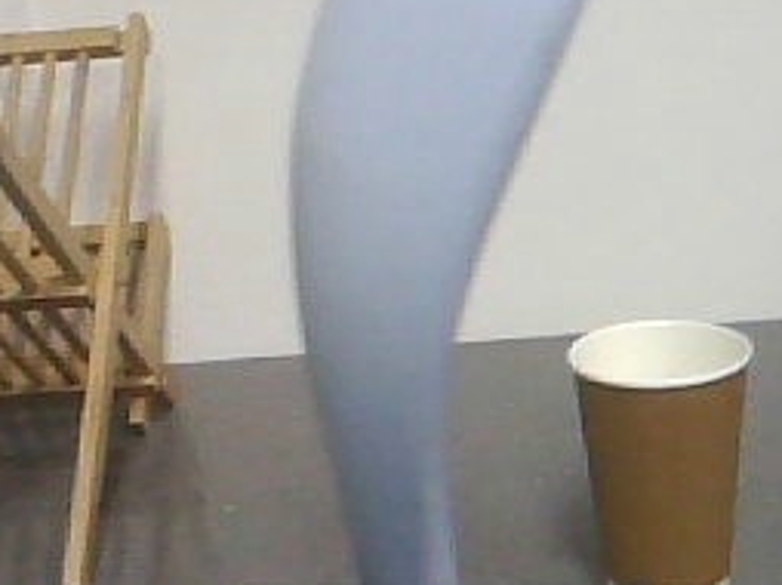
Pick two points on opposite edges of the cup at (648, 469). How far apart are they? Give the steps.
True span ≈ 7.0 cm
Endpoints: (588, 463), (738, 478)
Span in pixels = √((738 − 588)² + (478 − 463)²) = 151 px
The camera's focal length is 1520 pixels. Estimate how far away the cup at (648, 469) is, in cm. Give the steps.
Depth = focal length × true span / span in pixels = 1520 × 7.0 / 151 = 70.5 cm
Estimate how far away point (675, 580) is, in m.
0.728
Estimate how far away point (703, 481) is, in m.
0.709
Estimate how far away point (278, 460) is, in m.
0.972
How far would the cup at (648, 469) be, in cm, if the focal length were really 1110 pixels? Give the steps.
Depth = focal length × true span / span in pixels = 1110 × 7.0 / 151 = 51.5 cm
